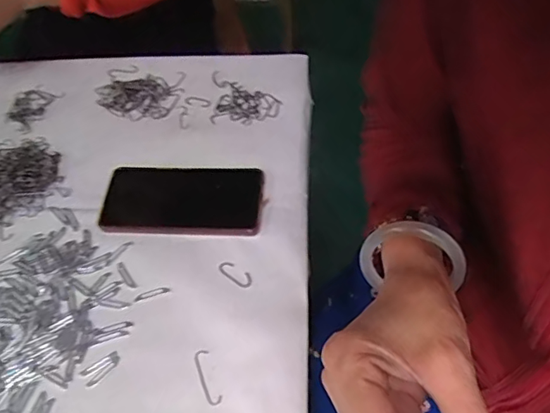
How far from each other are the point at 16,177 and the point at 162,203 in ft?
0.524

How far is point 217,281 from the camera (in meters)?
0.472

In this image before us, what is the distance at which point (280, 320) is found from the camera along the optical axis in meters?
0.444

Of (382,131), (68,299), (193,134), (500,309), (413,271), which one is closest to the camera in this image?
(413,271)

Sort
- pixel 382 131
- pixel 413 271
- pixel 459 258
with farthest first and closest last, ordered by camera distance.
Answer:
1. pixel 382 131
2. pixel 459 258
3. pixel 413 271

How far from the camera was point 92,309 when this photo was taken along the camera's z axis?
0.459 meters

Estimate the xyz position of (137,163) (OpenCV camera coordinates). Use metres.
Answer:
(-0.151, -0.047, 0.543)

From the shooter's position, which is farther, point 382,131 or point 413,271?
point 382,131

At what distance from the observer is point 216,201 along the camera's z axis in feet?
1.669

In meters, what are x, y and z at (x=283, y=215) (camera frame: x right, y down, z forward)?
(0.009, 0.009, 0.507)

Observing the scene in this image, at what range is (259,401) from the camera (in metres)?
0.408

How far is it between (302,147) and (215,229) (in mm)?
138

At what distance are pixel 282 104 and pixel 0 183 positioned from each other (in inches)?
12.63

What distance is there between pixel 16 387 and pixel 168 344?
13.1 centimetres

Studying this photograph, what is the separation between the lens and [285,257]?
479 millimetres

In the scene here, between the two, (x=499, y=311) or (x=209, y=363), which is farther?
(x=209, y=363)

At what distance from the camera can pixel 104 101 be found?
60.0 centimetres

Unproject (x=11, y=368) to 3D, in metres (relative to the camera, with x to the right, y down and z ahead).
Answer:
(-0.230, 0.141, 0.432)

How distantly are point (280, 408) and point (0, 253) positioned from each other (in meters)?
0.315

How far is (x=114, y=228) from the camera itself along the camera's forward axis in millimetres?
500

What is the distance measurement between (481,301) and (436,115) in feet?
0.461

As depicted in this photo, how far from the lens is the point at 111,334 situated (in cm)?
44.8

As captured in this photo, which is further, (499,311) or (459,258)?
(499,311)
